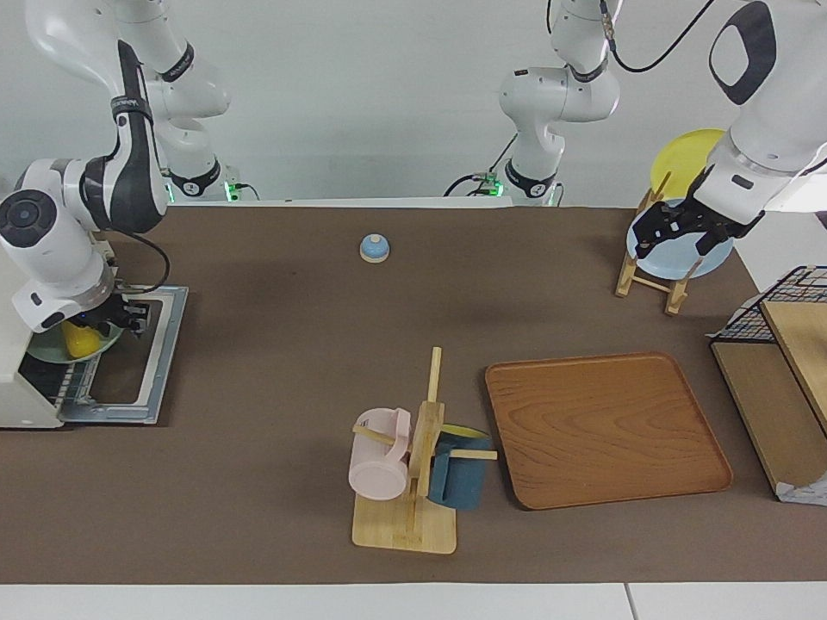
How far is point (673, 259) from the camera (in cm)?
108.8
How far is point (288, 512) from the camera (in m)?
0.84
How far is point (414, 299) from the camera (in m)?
1.10
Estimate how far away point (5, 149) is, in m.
1.80
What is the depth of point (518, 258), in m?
1.16
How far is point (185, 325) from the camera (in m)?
1.03
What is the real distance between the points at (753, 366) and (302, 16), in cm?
138.6
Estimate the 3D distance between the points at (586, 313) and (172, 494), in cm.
84.2
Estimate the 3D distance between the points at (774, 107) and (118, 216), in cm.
74.5
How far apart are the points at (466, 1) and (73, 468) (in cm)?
148.5
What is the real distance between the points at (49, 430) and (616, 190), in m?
2.02
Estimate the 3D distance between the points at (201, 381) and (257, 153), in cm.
112.4
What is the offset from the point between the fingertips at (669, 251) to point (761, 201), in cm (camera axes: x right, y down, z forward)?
-2.5, -3.1, -21.0
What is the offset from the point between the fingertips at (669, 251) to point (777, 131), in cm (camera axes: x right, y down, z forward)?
-3.1, -9.5, -24.0
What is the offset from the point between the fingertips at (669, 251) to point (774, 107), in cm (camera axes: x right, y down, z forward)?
-4.0, -11.6, -24.7
